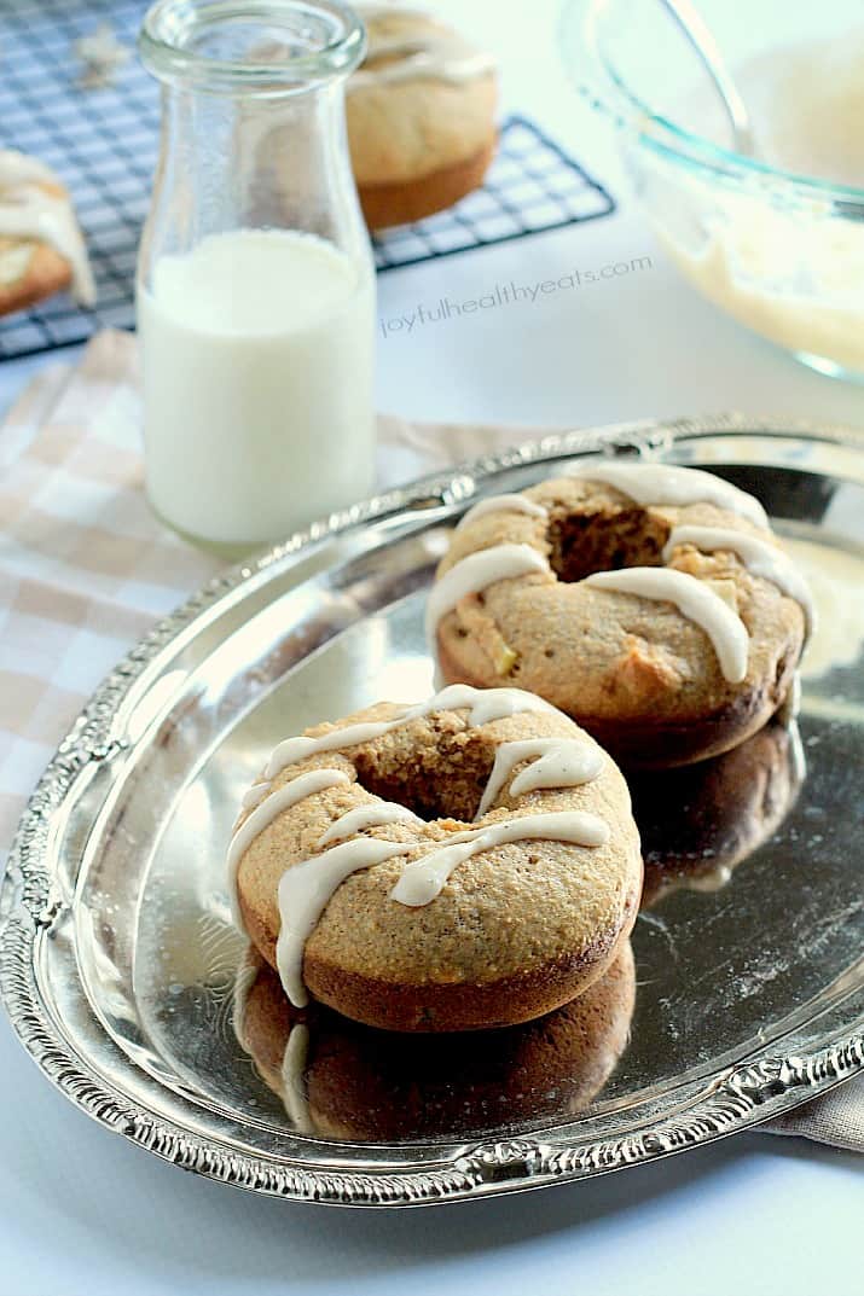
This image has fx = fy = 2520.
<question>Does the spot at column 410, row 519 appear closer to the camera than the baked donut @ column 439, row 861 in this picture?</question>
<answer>No.</answer>
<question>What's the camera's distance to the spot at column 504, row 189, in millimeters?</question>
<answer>830 millimeters.</answer>
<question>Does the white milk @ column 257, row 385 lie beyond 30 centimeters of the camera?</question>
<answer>Yes.</answer>
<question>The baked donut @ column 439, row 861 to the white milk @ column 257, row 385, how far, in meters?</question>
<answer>0.178 meters.</answer>
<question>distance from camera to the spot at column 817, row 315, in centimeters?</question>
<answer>68.9 centimeters.</answer>
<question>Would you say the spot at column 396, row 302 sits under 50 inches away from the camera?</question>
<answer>Yes.</answer>
